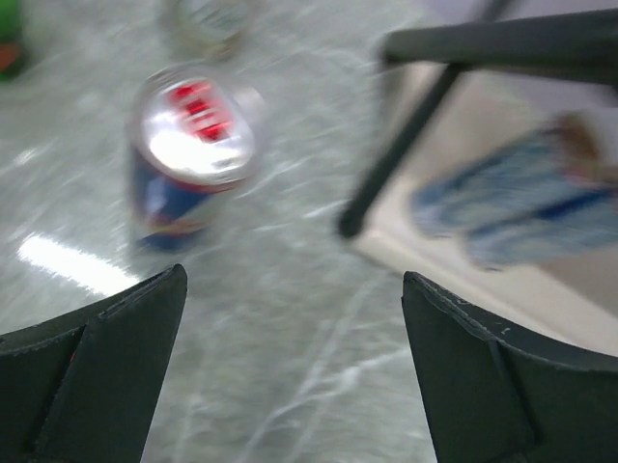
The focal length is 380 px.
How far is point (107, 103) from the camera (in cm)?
26.3
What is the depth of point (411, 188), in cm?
33.9
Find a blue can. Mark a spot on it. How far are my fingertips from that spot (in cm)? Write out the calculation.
Where the fingertips would meet: at (292, 278), depth ≈ 14.9 cm
Blue can: at (196, 127), depth ≈ 14.3 cm
Ahead = object depth − fingertip depth = 14.3 − 14.9 = -0.6 cm
Right of the fingertips ≈ -3.6 cm
Down from the fingertips ≈ -5.8 cm
Distance = √(ahead² + right² + down²) = √((-0.6)² + (-3.6)² + (-5.8)²) = 6.9 cm
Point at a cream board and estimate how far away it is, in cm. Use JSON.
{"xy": [565, 298], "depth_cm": 40.4}
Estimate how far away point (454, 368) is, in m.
0.096
